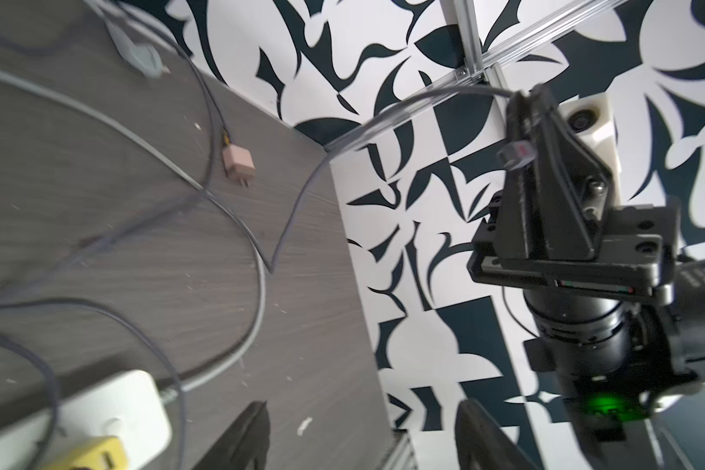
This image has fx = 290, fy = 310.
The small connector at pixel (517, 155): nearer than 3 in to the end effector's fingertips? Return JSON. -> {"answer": false}
